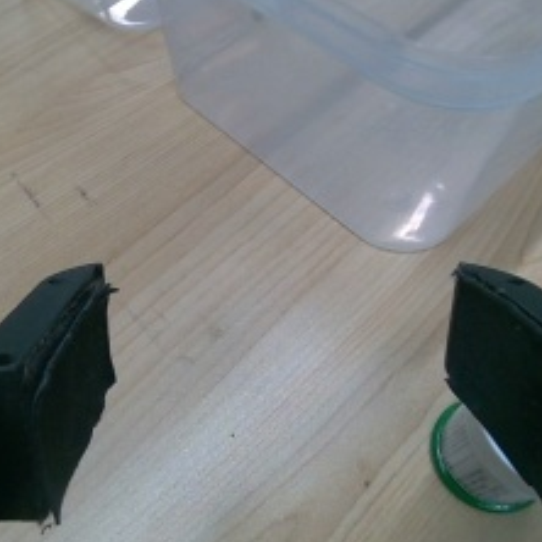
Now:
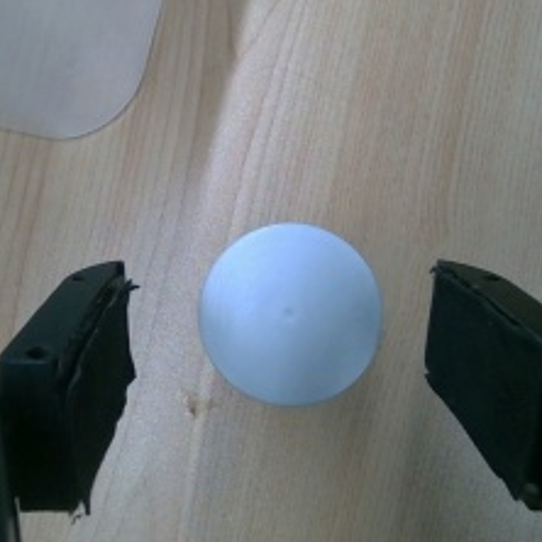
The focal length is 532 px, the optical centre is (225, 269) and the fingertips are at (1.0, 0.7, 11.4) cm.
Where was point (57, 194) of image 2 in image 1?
[345, 273]
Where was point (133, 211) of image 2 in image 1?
[395, 315]
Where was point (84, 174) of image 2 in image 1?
[371, 272]
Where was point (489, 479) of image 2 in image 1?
out of view
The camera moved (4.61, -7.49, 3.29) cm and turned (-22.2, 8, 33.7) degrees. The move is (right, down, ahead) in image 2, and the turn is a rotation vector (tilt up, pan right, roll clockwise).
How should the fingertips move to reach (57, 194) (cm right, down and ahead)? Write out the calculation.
Match in image 1: (345, 273)
Lens distortion: small
With the camera's turn undone = (345, 273) rotated by (22.2, -8, -33.7) degrees = (198, 18)
Shift in y = 18 - 194 = -176 px
Pixels from centre = 18 - 269 = -251 px
Depth = (focal length * move down - pixels from centre * move ahead) / shift = (532 * (-7.49) - (-251) * 3.29) / (-176) = (-3984.68 - (-825.79)) / (-176) = -3158.89 / (-176) = 17.9 cm
Right of the camera = (x - centre x) * depth / focal length = (57 - 225) * 17.9 / 532 = -5.7 cm
Down from the camera = (y - centre y) * depth / focal length = (194 - 269) * 17.9 / 532 = -2.5 cm
Offset = (right, down, depth) - fingertips = (-5.7, -2.5, 17.9) - (1.0, 0.7, 11.4) = (-6.7, -3.2, 6.5) cm
Between the fingers? no
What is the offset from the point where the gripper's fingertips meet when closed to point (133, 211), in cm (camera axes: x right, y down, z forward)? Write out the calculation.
Match in image 1: (395, 315)
Lens distortion: small
With the camera's turn undone = (395, 315) rotated by (22.2, -8, -33.7) degrees = (264, 30)
Shift in y = 30 - 211 = -181 px
Pixels from centre = 30 - 269 = -239 px
Depth = (focal length * move down - pixels from centre * move ahead) / shift = (532 * (-7.49) - (-239) * 3.29) / (-181) = (-3984.68 - (-786.31)) / (-181) = -3198.37 / (-181) = 17.7 cm
Right of the camera = (x - centre x) * depth / focal length = (133 - 225) * 17.7 / 532 = -3.1 cm
Down from the camera = (y - centre y) * depth / focal length = (211 - 269) * 17.7 / 532 = -1.9 cm
Offset = (right, down, depth) - fingertips = (-3.1, -1.9, 17.7) - (1.0, 0.7, 11.4) = (-4.1, -2.6, 6.3) cm
Between the fingers? no
